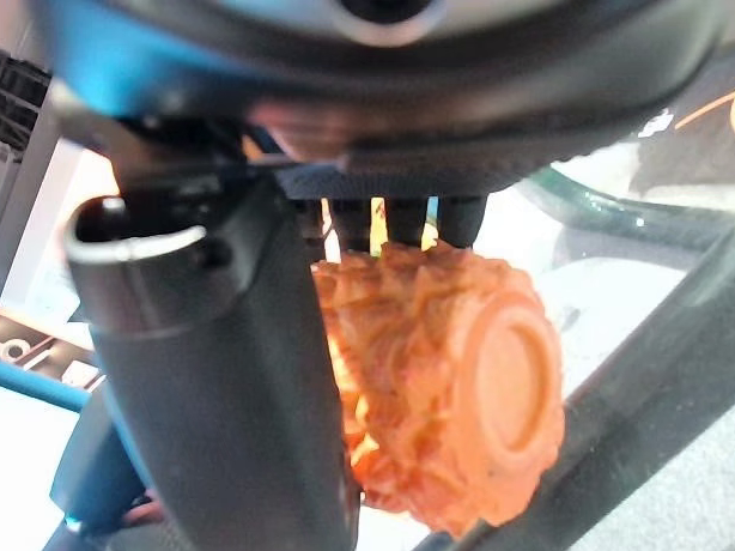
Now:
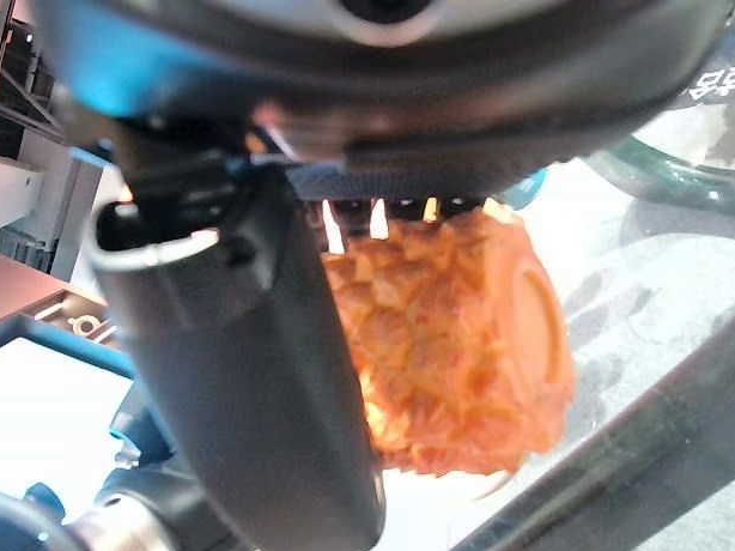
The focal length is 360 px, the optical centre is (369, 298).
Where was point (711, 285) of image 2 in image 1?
[628, 306]
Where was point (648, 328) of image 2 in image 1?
[576, 346]
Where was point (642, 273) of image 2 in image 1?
[570, 295]
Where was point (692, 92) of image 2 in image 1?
hidden
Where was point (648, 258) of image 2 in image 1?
[575, 280]
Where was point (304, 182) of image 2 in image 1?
on the gripper
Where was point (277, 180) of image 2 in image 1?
on the gripper
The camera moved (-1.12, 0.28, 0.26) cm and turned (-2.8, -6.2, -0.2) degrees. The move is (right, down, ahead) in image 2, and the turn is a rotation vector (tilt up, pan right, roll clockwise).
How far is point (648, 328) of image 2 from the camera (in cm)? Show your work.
Same point in image 1: (576, 346)
Lens distortion: small
Corrected for the turn = (576, 346) rotated by (2.8, 6.2, 0.2) degrees = (630, 332)
Disparity in x = 630 − 648 = -18 px
Pixels from centre = 630 − 369 = 261 px
Depth = (focal length × move right − pixels from centre × move ahead) ÷ disparity = (360 × (-1.12) − 261 × 0.26) ÷ (-18) = (-403.2 − 67.86) ÷ (-18) = -471.06 ÷ (-18) = 26.2 cm
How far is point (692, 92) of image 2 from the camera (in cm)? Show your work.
Same point in image 1: hidden, so can't triangulate
Depth by eye ≈ 32.7 cm
